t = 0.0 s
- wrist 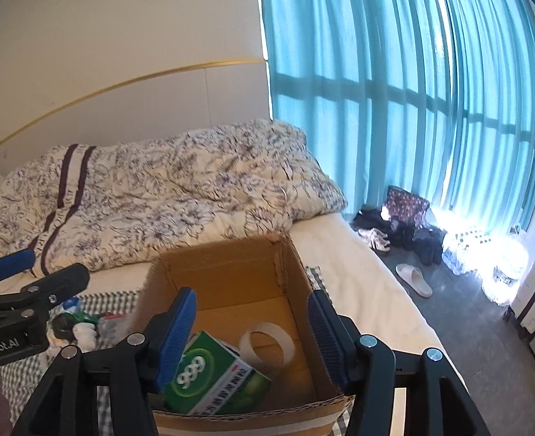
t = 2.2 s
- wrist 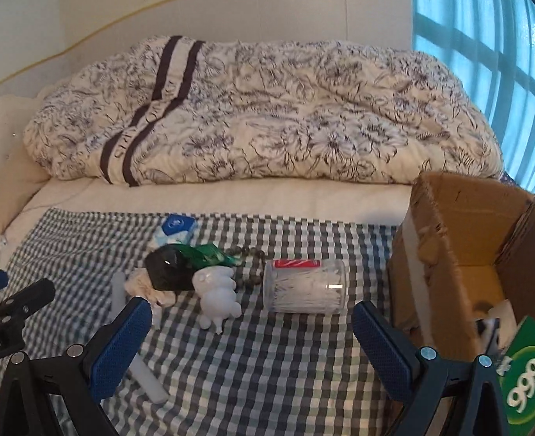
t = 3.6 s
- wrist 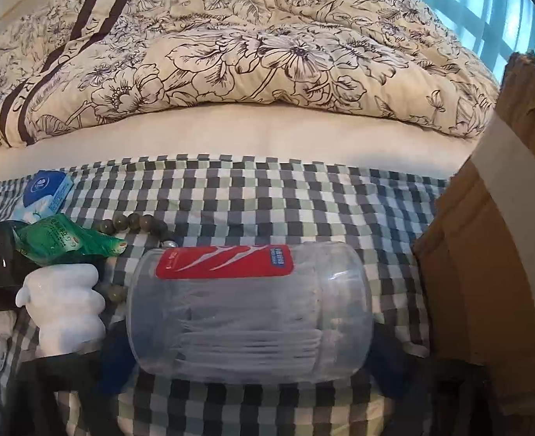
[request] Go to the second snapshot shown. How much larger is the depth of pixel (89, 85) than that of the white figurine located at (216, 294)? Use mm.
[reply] 359
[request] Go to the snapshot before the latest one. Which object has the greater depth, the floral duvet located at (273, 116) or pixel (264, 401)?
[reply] floral duvet located at (273, 116)
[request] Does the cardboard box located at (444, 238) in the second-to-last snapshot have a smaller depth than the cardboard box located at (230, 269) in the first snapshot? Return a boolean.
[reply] true
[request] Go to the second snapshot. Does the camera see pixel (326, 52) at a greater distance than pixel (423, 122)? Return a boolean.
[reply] true
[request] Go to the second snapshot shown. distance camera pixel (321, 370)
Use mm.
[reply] 210
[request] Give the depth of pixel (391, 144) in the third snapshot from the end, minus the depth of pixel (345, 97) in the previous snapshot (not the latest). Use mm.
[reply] 1023
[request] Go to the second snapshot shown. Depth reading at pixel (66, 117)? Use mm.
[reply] 573
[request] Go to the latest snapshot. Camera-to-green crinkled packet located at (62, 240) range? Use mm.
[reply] 99
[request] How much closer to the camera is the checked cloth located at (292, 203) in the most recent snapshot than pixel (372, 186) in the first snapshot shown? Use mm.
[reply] 1564
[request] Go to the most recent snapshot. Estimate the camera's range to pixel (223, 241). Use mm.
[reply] 149
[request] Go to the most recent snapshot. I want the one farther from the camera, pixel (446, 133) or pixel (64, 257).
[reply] pixel (446, 133)
